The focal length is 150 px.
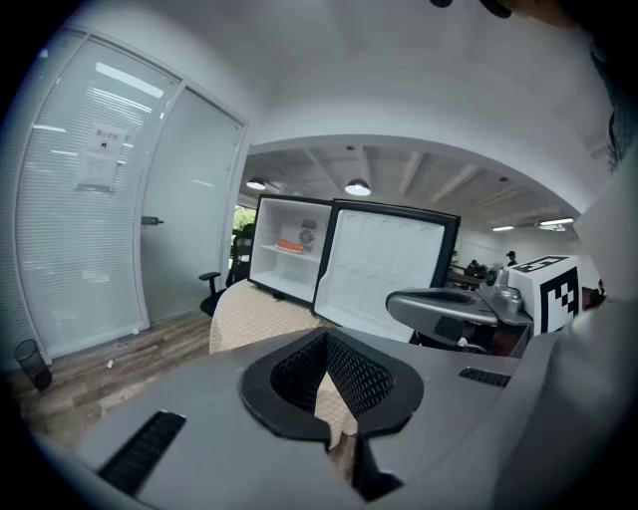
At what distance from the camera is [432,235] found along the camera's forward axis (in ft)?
1.245

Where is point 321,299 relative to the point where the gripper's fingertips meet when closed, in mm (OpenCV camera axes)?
(-15, 114, 433)

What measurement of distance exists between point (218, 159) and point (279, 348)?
2.072 meters

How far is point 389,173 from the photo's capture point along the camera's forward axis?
9.761 ft

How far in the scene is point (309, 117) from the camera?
1.408 metres

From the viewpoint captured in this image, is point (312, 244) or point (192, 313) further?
point (192, 313)

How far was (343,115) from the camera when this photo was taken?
1281 millimetres

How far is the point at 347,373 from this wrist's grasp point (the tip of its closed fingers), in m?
0.039

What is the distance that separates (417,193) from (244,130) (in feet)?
12.664

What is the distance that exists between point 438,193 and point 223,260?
4512mm

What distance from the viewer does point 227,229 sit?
1.653 m

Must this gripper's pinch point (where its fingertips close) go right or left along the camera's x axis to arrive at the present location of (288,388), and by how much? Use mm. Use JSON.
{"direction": "left", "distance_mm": 26}

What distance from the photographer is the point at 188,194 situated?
46.29 inches

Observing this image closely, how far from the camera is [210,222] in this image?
150.0 centimetres

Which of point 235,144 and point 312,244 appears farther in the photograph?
point 235,144

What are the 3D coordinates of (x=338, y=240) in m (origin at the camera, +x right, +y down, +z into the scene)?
(0.054, -0.048, 0.533)

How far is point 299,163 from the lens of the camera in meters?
3.324

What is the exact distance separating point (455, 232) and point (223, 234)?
202.7cm

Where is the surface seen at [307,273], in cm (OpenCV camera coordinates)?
(-9.1, 11.2, 86.7)

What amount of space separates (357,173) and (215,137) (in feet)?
9.288

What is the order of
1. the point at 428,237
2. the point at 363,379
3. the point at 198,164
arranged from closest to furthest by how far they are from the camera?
1. the point at 363,379
2. the point at 428,237
3. the point at 198,164

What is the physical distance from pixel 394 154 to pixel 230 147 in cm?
278.4

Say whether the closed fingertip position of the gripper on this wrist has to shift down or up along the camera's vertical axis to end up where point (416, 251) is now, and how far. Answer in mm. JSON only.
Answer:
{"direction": "up", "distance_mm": 61}

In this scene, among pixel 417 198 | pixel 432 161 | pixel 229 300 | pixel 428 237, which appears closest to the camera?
pixel 428 237

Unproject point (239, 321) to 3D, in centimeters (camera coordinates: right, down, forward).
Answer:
(-29.8, 24.1, 47.5)

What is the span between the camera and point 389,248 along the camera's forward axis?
0.449 m

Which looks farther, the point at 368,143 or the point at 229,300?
the point at 368,143
